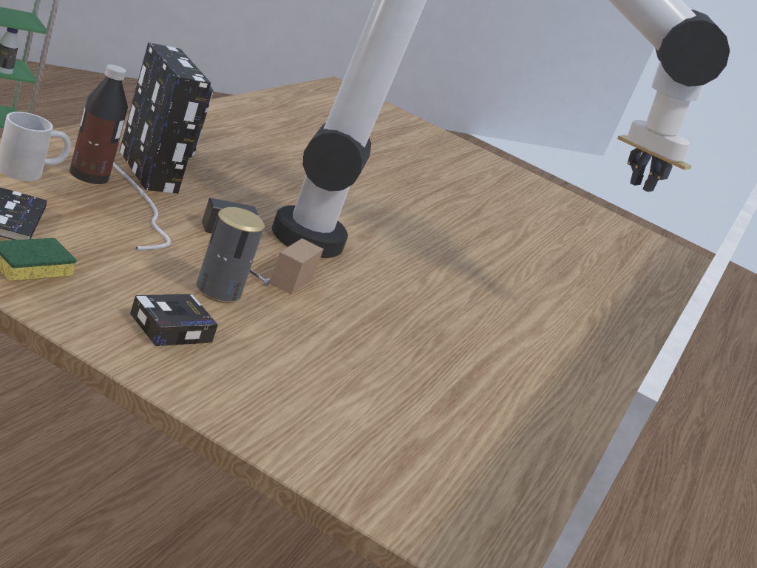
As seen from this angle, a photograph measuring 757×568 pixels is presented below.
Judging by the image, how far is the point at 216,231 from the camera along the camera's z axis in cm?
146.4

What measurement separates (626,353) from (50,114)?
2.989 meters

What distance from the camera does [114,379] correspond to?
124.9 cm

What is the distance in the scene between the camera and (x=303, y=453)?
124.8 centimetres

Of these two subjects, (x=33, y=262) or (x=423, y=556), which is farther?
(x=33, y=262)

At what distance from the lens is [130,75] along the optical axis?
16.008 ft

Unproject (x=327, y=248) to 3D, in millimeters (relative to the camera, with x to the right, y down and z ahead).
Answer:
(-84, -58, 1742)

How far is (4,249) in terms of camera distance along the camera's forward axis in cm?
136.8

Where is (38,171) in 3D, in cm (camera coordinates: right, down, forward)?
(-51.9, -17.1, 163.1)

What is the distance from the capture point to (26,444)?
94.95 inches

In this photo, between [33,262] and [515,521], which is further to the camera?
[33,262]

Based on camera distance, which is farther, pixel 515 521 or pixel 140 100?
pixel 140 100

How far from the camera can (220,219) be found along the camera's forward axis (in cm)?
145.6

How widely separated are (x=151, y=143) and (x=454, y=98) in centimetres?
430.0

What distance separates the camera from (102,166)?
1.688 metres

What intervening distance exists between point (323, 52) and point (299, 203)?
3709 millimetres

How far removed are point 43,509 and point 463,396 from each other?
3.792 ft
